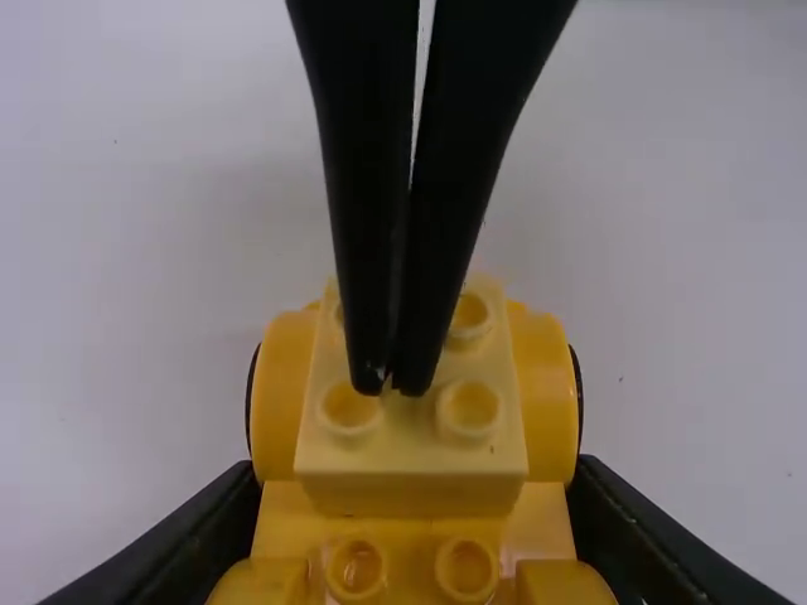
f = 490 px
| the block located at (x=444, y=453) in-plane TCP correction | Right 0 inches, up 1 inch |
